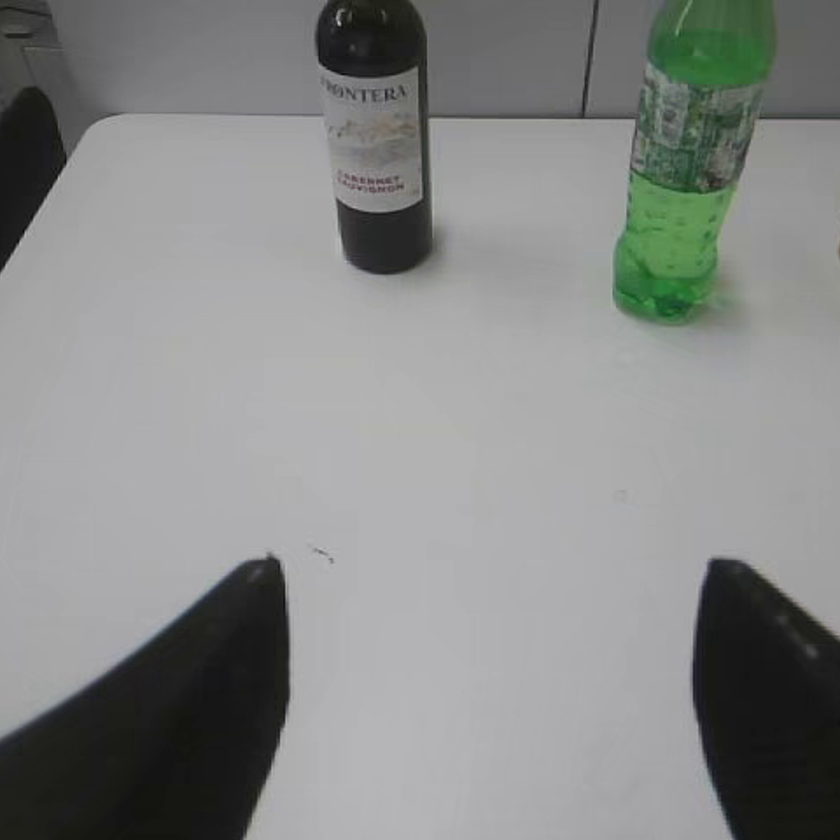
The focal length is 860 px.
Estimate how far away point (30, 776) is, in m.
0.07
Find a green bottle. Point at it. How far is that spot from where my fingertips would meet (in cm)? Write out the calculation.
Where the fingertips would meet: at (491, 628), depth ≈ 12.0 cm
Green bottle: at (674, 175), depth ≈ 44.6 cm
Ahead = object depth − fingertip depth = 44.6 − 12.0 = 32.6 cm
Right of the fingertips ≈ 10.1 cm
Down from the fingertips ≈ -14.6 cm
Straight-line distance = √(ahead² + right² + down²) = √(32.6² + 10.1² + (-14.6)²) = 37.1 cm
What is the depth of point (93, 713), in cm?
8.0
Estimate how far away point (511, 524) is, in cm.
41.6
